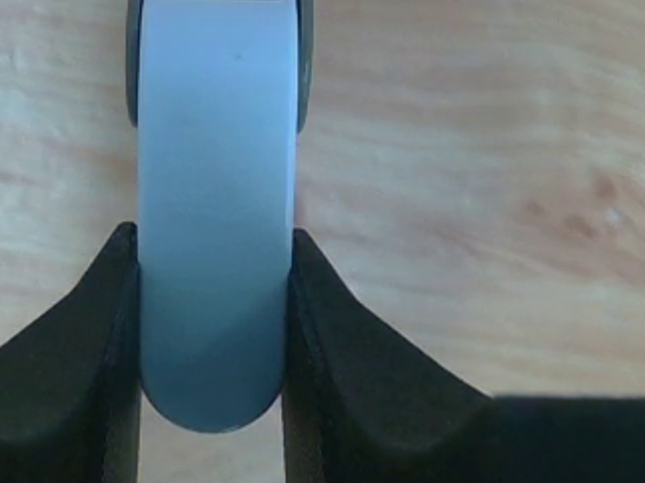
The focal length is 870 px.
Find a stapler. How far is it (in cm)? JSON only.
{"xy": [218, 148], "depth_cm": 11.7}
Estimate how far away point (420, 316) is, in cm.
21.4
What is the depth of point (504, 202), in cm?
21.0
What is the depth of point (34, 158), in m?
0.193
